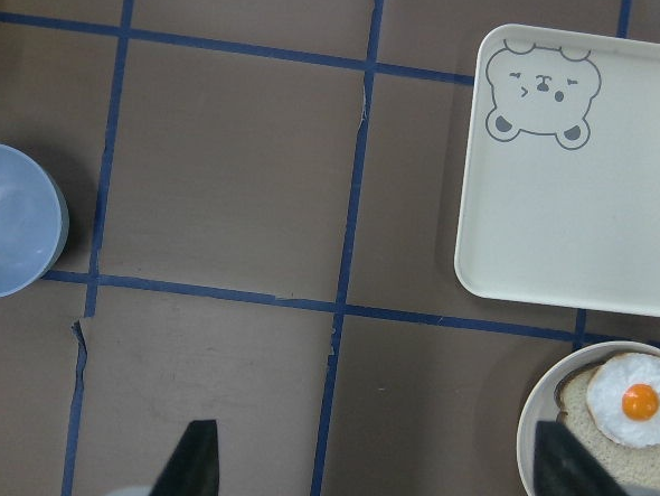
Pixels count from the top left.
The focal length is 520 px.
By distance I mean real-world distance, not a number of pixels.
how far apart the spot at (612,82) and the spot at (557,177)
About 0.11 meters.

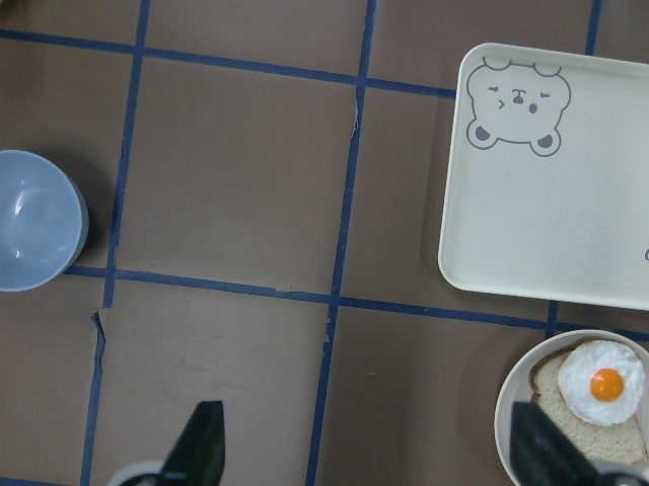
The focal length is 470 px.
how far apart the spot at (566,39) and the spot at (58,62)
About 0.55 meters.

